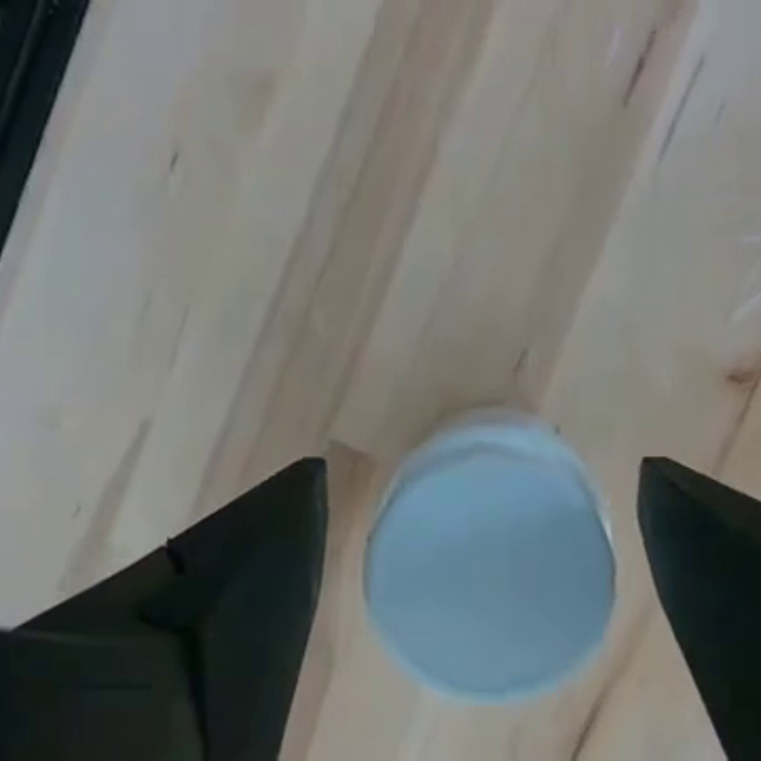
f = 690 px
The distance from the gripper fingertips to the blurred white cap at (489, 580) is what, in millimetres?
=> 14 mm
